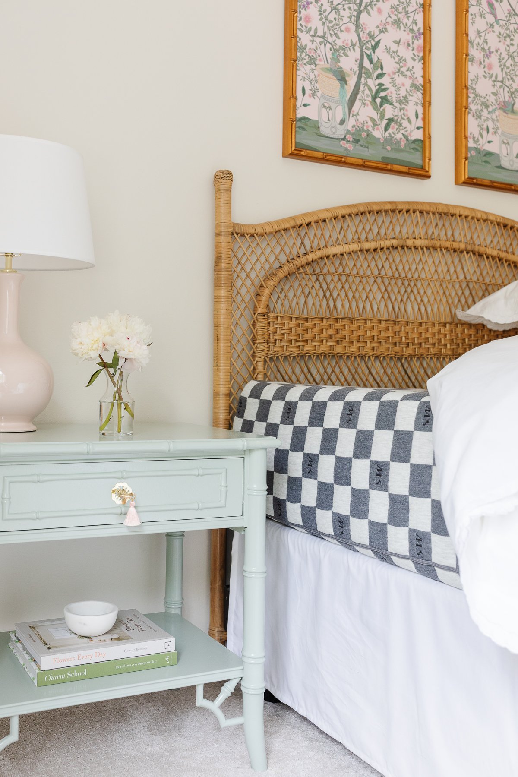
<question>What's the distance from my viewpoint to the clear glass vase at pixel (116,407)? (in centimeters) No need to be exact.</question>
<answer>221 cm.</answer>
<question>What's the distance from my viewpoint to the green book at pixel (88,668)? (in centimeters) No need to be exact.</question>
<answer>212 cm.</answer>
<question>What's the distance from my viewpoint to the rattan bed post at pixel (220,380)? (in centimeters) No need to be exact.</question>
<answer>264 cm.</answer>
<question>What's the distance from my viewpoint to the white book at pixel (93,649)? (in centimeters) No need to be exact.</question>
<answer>214 cm.</answer>
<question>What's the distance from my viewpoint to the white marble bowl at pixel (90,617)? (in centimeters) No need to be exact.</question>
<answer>219 cm.</answer>
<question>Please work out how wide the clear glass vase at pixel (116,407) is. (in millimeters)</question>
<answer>71 mm.</answer>
